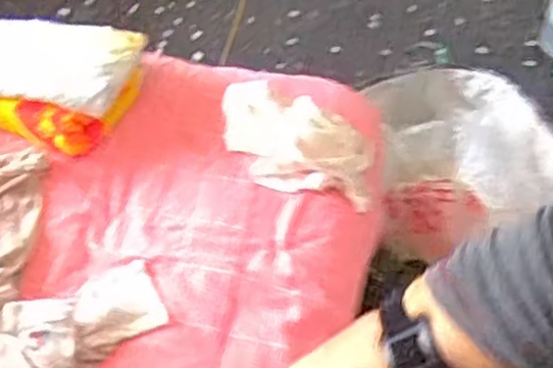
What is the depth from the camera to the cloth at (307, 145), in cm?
89.4
